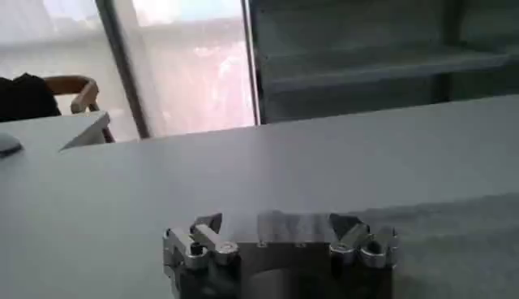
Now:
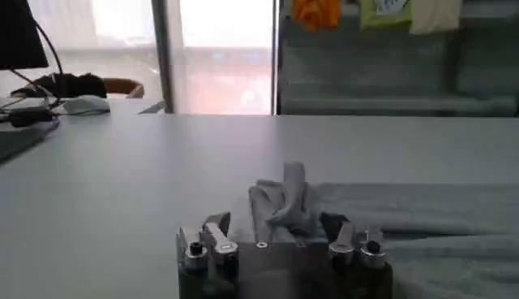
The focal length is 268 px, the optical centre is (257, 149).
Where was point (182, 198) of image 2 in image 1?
out of view
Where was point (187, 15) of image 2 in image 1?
out of view
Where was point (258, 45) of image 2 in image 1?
[226, 16]
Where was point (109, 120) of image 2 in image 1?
[16, 171]
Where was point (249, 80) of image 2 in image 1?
[221, 58]
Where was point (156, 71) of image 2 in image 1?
[111, 62]
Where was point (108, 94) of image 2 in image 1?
[56, 97]
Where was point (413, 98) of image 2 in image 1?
[417, 61]
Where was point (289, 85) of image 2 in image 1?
[269, 61]
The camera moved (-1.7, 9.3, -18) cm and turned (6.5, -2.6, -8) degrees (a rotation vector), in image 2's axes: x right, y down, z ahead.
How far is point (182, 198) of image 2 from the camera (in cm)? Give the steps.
Match in image 1: out of view, so can't triangulate
Estimated depth ≈ 30.2 cm
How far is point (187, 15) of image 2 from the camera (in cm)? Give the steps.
Match in image 1: out of view, so can't triangulate
Estimated depth ≈ 157.4 cm
